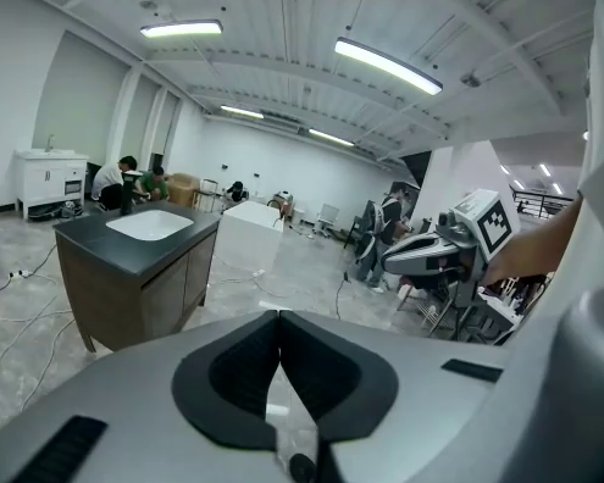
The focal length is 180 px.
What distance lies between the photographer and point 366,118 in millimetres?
3317

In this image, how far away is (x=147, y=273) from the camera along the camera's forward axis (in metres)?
0.458

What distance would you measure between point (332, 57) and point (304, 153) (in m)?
2.814

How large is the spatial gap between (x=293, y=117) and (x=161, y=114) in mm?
3262

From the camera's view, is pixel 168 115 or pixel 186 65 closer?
pixel 186 65

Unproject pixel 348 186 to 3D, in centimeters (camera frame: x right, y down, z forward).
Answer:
(129.3, -150.0, 491.0)

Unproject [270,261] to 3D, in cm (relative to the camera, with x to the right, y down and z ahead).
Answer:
(-36.9, 24.1, 214.4)

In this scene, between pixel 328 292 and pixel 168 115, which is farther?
pixel 168 115

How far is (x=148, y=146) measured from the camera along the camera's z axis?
9.650 feet

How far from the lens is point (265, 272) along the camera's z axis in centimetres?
217.7

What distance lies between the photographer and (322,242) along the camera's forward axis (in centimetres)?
443.7

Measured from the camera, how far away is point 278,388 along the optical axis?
3.158ft

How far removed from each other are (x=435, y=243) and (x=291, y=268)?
234.3cm

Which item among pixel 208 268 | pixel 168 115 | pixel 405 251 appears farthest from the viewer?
pixel 168 115

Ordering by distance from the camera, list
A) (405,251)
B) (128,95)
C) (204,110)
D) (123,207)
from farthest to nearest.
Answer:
(204,110) > (128,95) > (123,207) > (405,251)

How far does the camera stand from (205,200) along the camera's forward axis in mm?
3615

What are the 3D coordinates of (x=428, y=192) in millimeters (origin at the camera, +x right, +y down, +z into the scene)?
(2376, -863, 3087)

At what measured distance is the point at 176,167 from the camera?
4128 millimetres

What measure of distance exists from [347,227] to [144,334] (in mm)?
5128

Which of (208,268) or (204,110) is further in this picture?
(204,110)

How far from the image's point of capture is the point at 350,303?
7.221 feet

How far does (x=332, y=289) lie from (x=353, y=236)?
282.4 cm

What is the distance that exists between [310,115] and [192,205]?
10.975 ft
